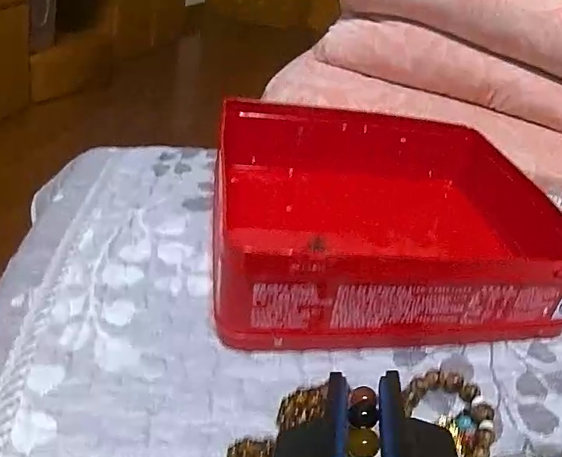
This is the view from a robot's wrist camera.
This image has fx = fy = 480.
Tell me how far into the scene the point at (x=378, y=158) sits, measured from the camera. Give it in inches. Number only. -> 17.7
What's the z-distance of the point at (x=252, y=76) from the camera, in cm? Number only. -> 238.3
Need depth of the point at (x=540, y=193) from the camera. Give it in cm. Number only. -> 33.7
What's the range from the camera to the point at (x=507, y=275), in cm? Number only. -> 25.0
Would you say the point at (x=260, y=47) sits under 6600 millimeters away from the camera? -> Yes.
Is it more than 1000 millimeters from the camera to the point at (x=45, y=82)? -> Yes.
